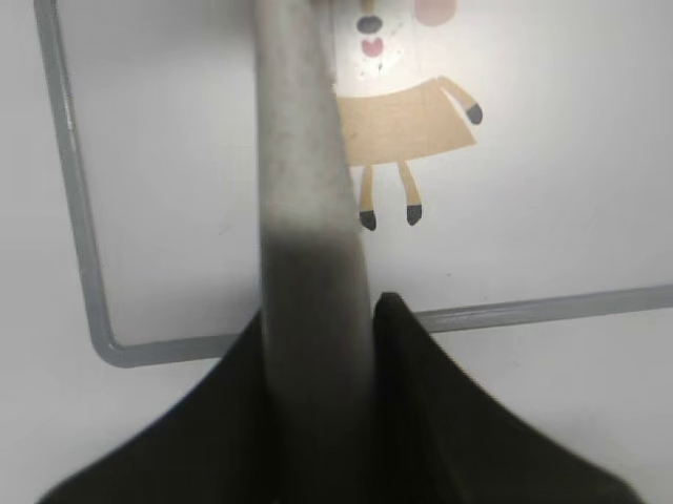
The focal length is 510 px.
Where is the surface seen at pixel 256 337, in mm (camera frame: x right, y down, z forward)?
(-16, 20, 98)

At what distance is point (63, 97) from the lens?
0.609 feet

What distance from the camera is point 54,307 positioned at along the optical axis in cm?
19.9

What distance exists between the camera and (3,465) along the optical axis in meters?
0.209

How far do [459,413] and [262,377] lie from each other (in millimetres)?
32

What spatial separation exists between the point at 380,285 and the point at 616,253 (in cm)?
8.1

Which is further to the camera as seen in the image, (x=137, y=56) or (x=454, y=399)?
(x=137, y=56)

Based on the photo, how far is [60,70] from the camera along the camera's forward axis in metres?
0.185

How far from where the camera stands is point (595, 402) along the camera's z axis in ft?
0.624

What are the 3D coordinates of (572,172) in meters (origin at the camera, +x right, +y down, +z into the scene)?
(0.078, -0.020, 0.174)

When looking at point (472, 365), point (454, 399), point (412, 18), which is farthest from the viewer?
point (472, 365)

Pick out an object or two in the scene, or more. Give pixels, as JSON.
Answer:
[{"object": "grey handle", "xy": [305, 189]}]

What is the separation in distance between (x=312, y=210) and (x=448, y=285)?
105 millimetres

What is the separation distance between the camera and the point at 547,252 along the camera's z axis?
0.178 metres

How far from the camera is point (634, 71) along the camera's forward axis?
169 mm

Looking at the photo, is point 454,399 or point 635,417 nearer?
point 454,399

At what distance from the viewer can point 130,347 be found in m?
0.193

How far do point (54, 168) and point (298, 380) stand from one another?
0.503ft
